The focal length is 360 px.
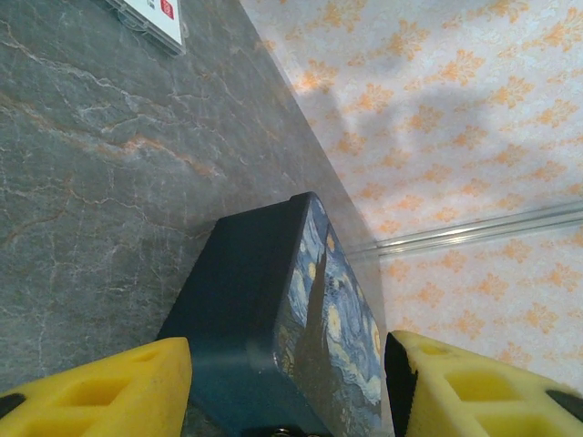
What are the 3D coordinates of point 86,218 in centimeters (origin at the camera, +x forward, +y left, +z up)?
(16.7, 9.4, 0.1)

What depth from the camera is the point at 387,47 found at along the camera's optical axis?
1.551 ft

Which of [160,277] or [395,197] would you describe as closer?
[160,277]

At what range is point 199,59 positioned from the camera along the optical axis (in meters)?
0.291

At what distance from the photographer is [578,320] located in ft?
2.111

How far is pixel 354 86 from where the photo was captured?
524 millimetres

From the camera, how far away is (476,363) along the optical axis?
7.2 cm

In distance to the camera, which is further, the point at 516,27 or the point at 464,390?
the point at 516,27

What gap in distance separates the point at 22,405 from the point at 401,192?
720mm

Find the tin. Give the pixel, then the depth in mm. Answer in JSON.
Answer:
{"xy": [265, 310], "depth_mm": 165}

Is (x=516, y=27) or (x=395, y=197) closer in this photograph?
(x=516, y=27)

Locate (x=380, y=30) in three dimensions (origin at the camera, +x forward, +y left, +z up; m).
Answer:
(0.454, -0.119, 0.241)

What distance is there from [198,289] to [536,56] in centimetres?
54.0

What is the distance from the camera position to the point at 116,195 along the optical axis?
7.29 inches

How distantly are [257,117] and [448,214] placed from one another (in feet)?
1.857

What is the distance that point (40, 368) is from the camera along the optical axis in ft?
0.445

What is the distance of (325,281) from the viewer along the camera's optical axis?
224 mm

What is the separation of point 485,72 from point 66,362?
576 millimetres
